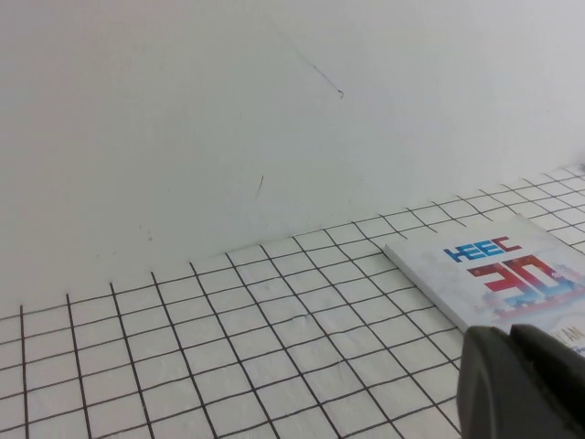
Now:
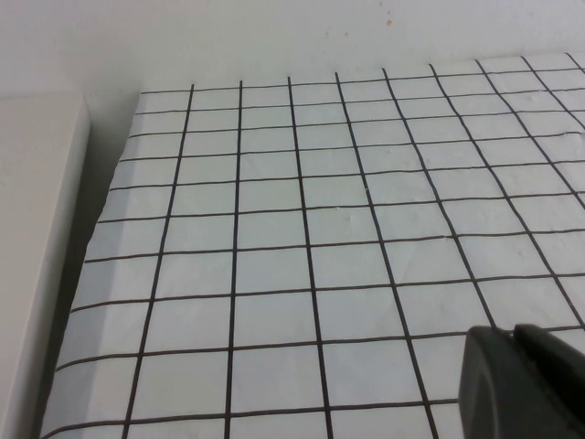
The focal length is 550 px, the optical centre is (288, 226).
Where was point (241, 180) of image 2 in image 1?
[30, 422]
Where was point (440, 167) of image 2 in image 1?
[203, 370]
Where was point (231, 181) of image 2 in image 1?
[20, 425]
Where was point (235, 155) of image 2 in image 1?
[22, 393]
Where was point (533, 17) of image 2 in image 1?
[262, 219]
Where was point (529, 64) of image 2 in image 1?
[266, 252]
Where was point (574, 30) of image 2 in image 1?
[294, 221]
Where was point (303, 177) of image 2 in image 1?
[88, 406]
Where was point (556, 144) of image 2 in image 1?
[287, 330]
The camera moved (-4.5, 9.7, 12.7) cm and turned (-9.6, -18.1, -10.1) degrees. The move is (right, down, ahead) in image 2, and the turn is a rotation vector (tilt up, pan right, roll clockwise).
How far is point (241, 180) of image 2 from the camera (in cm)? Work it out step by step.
Match in image 1: (30, 422)
Lens distortion: small
Corrected for the turn = (30, 422) rotated by (9.6, 18.1, 10.1) degrees = (207, 283)
Parallax in y = 283 - 180 = 103 px
Pixels from centre = 283 - 226 = 57 px
Depth = (focal length * move down - pixels from centre * move ahead) / parallax = (550 * 9.7 - 57 * 12.7) / 103 = (5335 - 723.9) / 103 = 4611.1 / 103 = 44.8 cm
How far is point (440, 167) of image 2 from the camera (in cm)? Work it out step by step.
Match in image 1: (203, 370)
Lens distortion: small
Corrected for the turn = (203, 370) rotated by (9.6, 18.1, 10.1) degrees = (362, 273)
Parallax in y = 273 - 167 = 106 px
Pixels from centre = 273 - 226 = 47 px
Depth = (focal length * move down - pixels from centre * move ahead) / parallax = (550 * 9.7 - 47 * 12.7) / 106 = (5335 - 596.9) / 106 = 4738.1 / 106 = 44.7 cm
